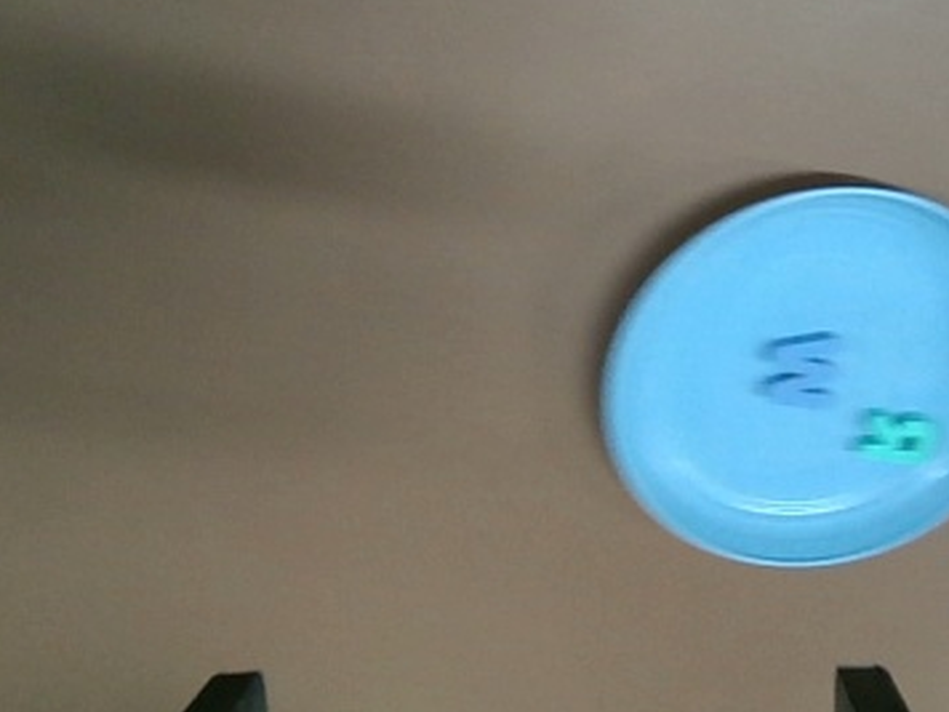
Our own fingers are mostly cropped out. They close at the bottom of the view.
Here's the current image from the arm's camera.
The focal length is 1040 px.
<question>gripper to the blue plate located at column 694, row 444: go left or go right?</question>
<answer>Right.</answer>
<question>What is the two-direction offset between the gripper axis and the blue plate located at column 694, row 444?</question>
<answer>Right by 0.05 metres, then down by 0.04 metres.</answer>
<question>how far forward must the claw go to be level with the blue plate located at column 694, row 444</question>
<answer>0.33 metres.</answer>
